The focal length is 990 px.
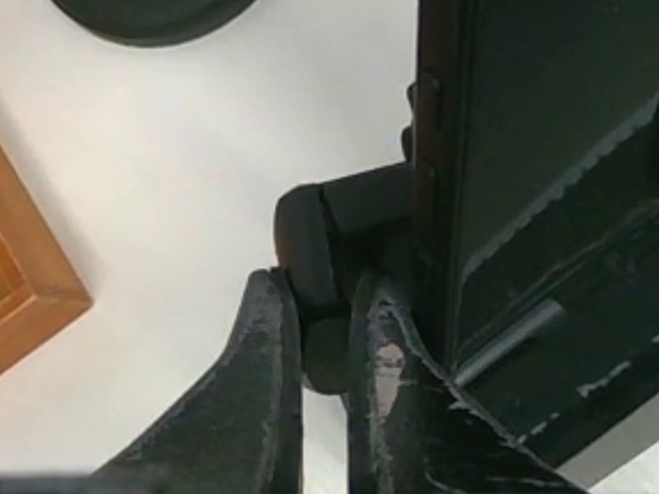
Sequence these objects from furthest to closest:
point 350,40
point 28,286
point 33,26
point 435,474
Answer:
point 33,26 > point 350,40 > point 28,286 > point 435,474

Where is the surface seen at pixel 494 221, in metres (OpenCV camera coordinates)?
(0.020, -0.003, 0.118)

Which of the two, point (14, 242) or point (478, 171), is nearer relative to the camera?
point (478, 171)

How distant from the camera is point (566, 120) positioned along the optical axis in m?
0.111

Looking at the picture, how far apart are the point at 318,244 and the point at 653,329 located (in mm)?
61

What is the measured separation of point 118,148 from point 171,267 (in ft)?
0.174

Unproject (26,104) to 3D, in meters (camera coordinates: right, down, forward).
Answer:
(-0.123, -0.058, 0.401)

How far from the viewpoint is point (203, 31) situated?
15.12 inches

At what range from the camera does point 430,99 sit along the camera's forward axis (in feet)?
0.325

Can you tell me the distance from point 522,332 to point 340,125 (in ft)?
0.777

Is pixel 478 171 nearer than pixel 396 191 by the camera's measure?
Yes

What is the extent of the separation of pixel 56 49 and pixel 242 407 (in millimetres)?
338

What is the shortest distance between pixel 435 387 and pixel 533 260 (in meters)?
0.039

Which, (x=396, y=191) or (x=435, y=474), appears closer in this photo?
(x=435, y=474)

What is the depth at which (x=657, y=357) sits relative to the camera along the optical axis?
0.166 m

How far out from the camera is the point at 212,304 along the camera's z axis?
37.6 cm

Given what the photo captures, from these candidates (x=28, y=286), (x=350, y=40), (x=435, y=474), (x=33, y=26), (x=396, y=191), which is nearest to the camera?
(x=435, y=474)

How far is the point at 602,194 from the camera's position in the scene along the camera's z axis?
0.425ft

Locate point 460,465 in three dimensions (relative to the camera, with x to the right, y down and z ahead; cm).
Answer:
(1.0, 1.7, 8.0)

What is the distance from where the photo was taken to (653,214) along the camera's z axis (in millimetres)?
142

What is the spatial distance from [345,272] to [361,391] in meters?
0.042

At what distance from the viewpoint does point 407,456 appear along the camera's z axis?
8.1 centimetres

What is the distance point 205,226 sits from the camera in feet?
1.248
